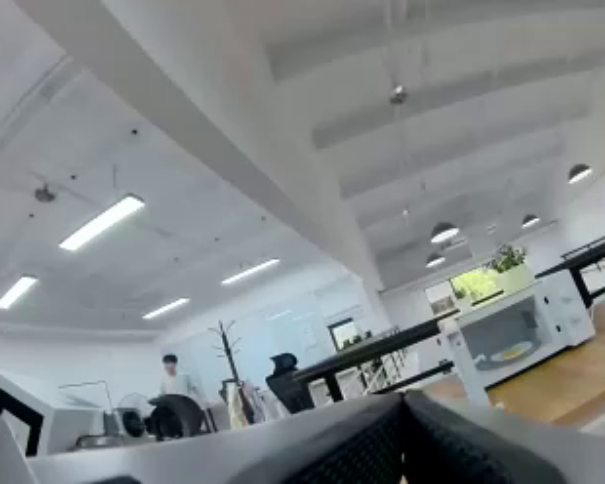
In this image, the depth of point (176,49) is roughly 1.192 m.
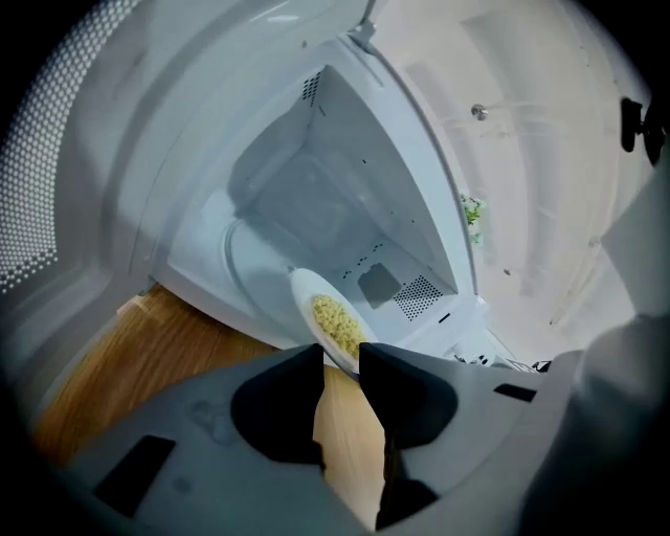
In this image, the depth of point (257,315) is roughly 0.137 m.
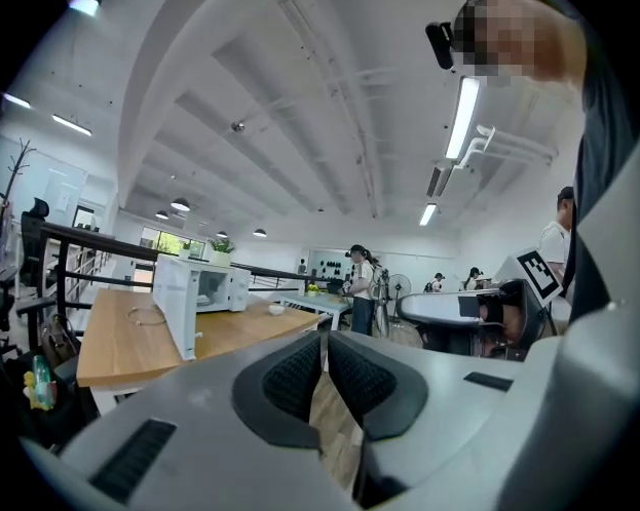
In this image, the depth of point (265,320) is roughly 0.782 m.
